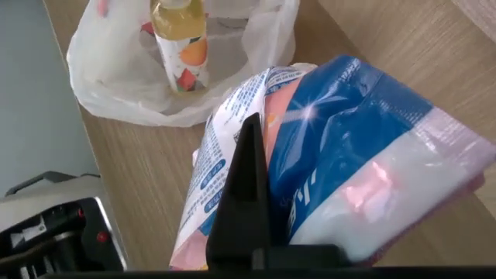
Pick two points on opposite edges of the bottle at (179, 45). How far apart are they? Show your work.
True size: about 6.0 cm
Edges: (159, 47), (206, 44)
Size in the image = sqrt((206 - 159)^2 + (47 - 44)^2) = 47 px
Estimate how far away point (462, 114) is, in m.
0.33
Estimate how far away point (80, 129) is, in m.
1.09
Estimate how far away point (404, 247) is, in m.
0.34
